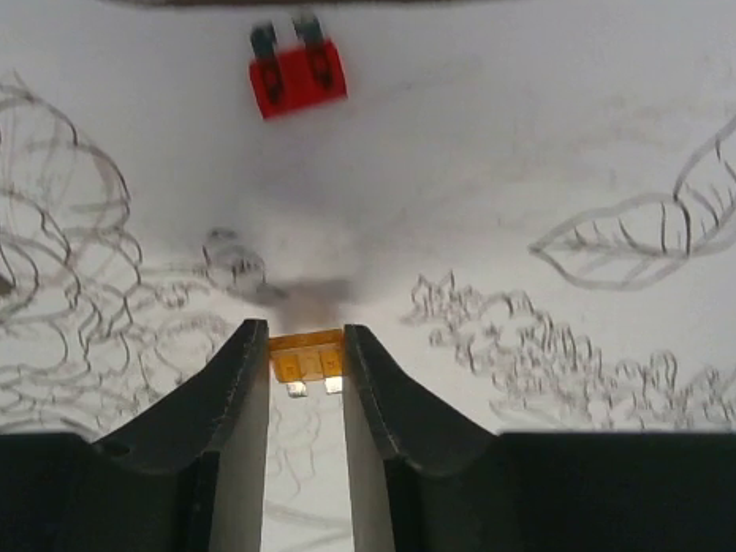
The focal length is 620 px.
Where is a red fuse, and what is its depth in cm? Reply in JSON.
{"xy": [304, 76], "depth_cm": 12.8}
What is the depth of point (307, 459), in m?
0.190
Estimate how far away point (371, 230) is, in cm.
15.0
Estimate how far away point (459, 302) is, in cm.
16.2
